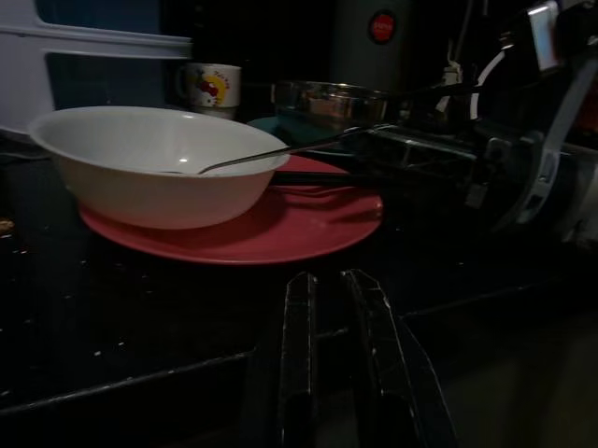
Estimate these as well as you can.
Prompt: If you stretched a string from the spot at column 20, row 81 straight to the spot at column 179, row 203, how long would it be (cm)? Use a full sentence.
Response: The spot at column 179, row 203 lies at a distance from the spot at column 20, row 81 of about 30.4 centimeters.

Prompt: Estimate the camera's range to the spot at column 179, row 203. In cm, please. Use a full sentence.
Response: From where the picture was taken, the spot at column 179, row 203 is about 19.9 centimeters away.

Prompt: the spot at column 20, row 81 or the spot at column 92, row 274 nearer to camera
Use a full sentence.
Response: Depth-wise, of the spot at column 20, row 81 and the spot at column 92, row 274, the nearer is the spot at column 92, row 274.

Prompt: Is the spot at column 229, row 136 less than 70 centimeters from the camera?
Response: yes

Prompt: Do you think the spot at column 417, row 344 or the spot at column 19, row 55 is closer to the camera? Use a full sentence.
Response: Measured from the camera, the closer of the spot at column 417, row 344 and the spot at column 19, row 55 is the spot at column 417, row 344.

